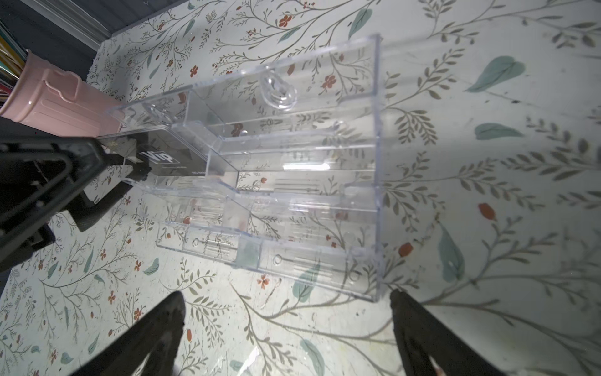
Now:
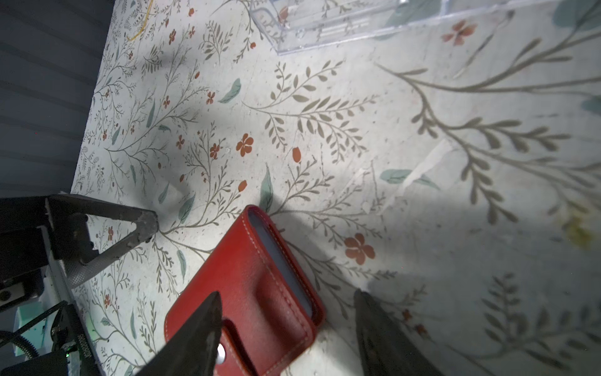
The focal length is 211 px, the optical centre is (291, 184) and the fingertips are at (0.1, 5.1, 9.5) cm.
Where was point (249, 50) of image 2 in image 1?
[166, 238]
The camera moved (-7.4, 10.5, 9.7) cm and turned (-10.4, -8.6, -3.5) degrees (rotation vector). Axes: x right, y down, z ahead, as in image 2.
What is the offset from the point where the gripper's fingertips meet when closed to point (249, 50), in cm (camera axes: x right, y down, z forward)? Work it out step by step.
Match in image 1: (166, 238)
Lens distortion: small, but non-square pixels can throw off triangulation
Estimated depth: about 17.1 cm
Right of the camera: about -3.4 cm
Down from the camera: about -10.1 cm
Offset = (right, down, depth) - fingertips = (-3.4, -10.1, 17.1) - (0.1, 5.1, 9.5) = (-3.5, -15.2, 7.6) cm
Is that point where the fingertips would close? no
